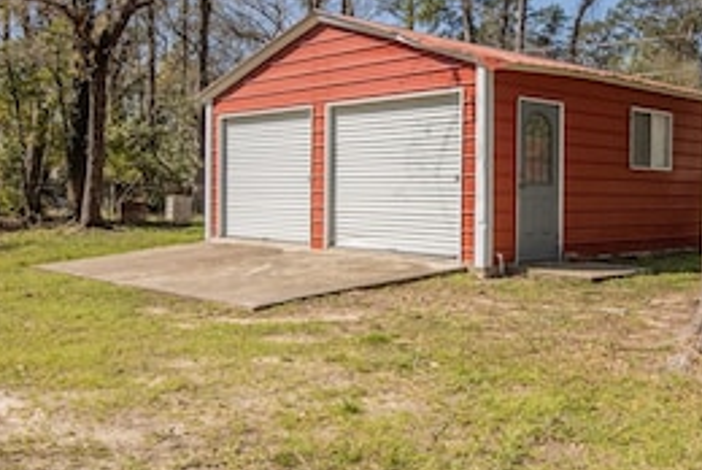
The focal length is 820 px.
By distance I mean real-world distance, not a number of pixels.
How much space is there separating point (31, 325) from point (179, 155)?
15.0 m

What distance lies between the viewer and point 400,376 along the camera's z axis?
4.78 metres

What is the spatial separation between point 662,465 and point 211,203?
10237mm

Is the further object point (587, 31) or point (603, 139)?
point (587, 31)

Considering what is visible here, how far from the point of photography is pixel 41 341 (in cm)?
584

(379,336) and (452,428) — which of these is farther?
(379,336)

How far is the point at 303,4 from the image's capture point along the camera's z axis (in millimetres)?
23935

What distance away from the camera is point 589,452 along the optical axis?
340cm

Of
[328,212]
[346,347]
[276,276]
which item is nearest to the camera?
[346,347]

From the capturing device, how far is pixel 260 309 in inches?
286

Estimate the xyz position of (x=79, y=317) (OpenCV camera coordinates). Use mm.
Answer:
(-2157, 643, 6830)

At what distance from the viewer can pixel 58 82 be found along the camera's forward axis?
59.2 ft

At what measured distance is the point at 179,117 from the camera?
22.4 metres

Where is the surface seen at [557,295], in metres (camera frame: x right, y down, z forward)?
(1.98, 0.57, 7.69)

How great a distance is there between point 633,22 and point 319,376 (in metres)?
24.7

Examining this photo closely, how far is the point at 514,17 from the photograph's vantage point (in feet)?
74.1

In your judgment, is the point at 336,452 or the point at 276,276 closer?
the point at 336,452

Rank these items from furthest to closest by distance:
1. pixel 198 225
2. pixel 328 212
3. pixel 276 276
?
pixel 198 225, pixel 328 212, pixel 276 276

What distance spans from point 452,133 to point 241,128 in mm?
4232

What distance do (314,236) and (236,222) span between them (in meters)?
1.92

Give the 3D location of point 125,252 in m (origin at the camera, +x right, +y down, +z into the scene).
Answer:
(-3.16, 0.22, 11.95)

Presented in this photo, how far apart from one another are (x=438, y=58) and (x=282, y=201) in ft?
11.3

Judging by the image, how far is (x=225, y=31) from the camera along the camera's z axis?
25.1 meters
